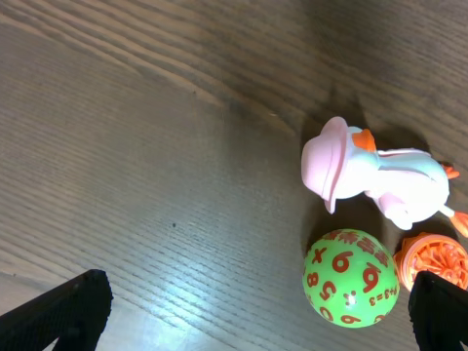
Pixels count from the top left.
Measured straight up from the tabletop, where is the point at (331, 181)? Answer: about 4.4 centimetres
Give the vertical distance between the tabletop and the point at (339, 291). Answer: about 6.3 centimetres
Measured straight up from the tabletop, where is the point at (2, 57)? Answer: about 0.0 centimetres
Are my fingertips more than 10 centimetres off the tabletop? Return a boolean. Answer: true
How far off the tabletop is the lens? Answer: about 26.0 centimetres
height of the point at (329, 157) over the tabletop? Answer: about 4.6 centimetres
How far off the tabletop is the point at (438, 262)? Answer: about 2.4 centimetres
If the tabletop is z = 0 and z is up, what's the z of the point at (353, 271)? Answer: about 6.3 centimetres
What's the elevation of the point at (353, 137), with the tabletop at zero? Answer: about 5.1 centimetres
